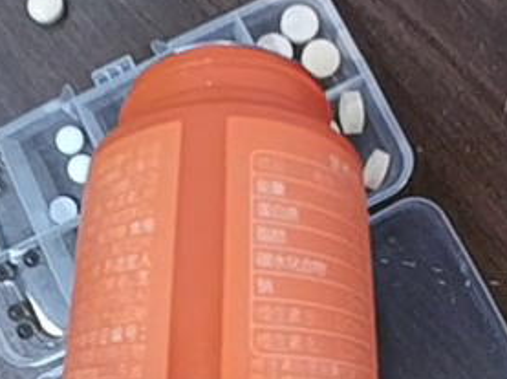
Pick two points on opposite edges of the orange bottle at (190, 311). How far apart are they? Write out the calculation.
Real size ≈ 4.5 cm
Endpoints: (74, 311), (374, 311)
Size in pixels = 374 - 74 = 300 px
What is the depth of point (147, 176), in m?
0.09
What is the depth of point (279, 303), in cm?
7.9
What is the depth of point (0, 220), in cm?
17.8
